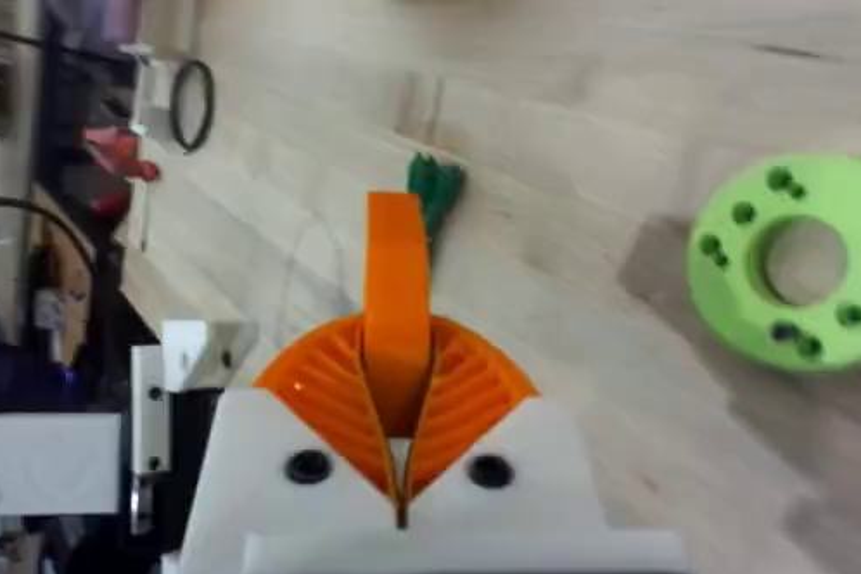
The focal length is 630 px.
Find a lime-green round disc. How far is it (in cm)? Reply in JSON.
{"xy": [829, 336], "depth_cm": 25.1}
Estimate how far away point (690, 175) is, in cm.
31.4
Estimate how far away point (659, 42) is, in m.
0.33
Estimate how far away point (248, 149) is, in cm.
65.0
